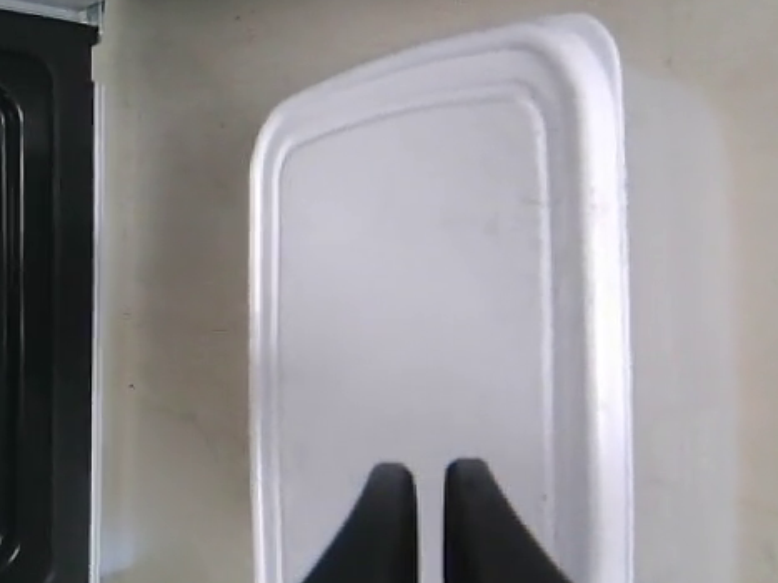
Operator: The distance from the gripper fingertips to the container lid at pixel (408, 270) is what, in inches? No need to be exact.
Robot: 4
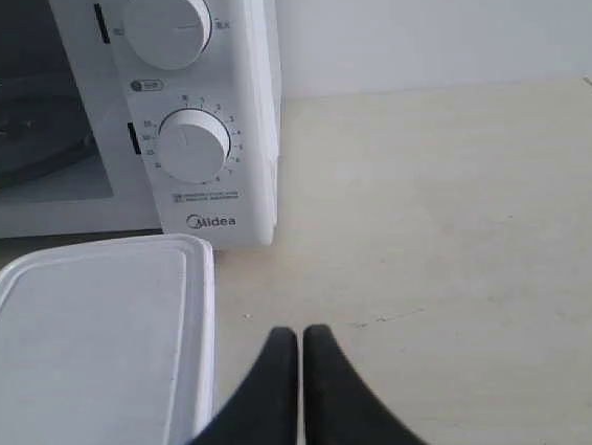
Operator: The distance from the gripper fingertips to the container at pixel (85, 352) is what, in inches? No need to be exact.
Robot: 8
